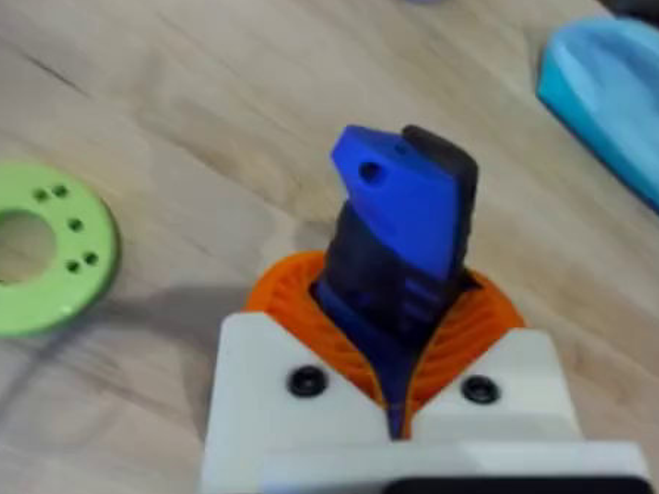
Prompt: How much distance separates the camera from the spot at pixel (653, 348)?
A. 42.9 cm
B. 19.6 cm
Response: A

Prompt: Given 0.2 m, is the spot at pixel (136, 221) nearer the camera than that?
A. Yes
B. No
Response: B

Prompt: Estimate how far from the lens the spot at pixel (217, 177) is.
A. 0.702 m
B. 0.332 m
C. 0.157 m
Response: B

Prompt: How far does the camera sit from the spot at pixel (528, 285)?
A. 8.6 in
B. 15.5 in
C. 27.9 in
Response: B

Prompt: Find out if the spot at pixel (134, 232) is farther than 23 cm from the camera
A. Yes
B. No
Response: A

